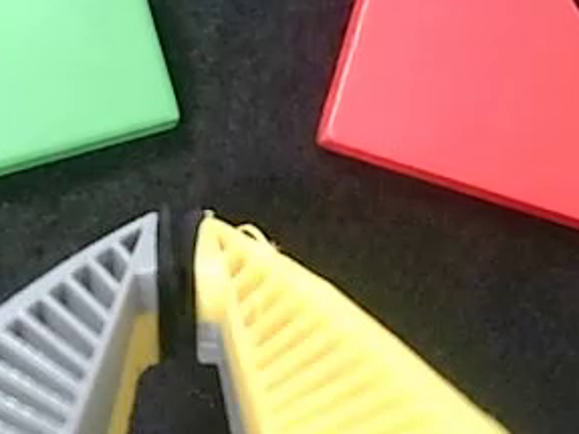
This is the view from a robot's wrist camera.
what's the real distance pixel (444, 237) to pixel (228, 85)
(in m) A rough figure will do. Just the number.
0.05
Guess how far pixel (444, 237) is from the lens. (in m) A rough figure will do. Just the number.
0.17
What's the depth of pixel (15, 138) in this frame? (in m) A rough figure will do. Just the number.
0.15
